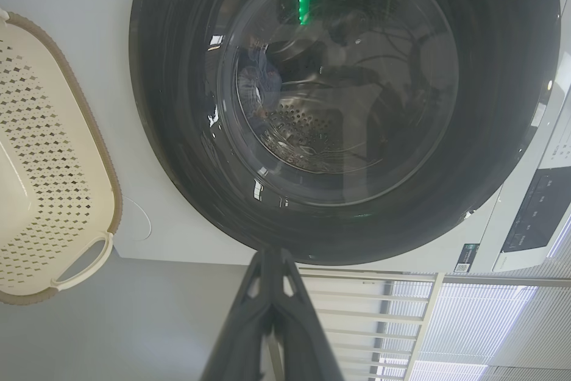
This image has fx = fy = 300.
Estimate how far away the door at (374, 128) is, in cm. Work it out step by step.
Actual size ≈ 44.9 cm
Opposite edges: (144, 128), (528, 128)
Size in pixels = 528 - 144 = 384 px
Distance from the camera = focal length · actual size / size in pixels = 300 · 44.9 / 384 = 35.1 cm
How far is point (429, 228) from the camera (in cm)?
39.8
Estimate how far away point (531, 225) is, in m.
0.404
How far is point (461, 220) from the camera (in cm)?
38.1
